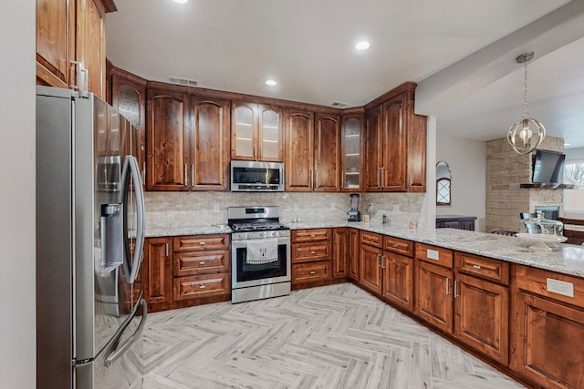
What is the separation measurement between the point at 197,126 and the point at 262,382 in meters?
2.96

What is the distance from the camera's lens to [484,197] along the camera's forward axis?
21.6 feet

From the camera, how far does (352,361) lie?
87.4 inches

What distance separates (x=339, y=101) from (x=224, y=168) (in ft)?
6.41

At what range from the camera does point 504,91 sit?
3.58m

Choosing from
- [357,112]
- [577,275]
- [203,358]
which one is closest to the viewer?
[577,275]

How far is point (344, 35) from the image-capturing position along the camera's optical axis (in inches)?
90.6

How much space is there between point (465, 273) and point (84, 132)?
2822 millimetres

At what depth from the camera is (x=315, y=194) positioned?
14.8 ft

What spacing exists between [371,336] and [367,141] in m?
2.72

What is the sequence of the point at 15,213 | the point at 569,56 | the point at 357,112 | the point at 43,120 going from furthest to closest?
the point at 357,112 > the point at 569,56 > the point at 43,120 > the point at 15,213

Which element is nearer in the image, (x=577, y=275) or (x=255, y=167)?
(x=577, y=275)

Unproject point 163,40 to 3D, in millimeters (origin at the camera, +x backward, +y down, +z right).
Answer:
(-2402, -1386, -1153)

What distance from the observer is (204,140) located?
3572mm

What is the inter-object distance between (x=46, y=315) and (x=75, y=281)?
16 centimetres

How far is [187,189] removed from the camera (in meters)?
3.50

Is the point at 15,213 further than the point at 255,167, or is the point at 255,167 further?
the point at 255,167

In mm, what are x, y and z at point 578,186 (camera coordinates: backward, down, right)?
(-6707, -206, 7181)

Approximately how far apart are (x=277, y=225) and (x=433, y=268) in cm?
201

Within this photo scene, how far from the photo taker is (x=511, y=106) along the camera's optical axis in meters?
4.16

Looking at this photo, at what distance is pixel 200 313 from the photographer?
10.2ft

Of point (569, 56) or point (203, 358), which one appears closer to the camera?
point (203, 358)

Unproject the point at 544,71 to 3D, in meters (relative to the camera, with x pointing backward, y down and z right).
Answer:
(-3.00, -1.38, 2.83)
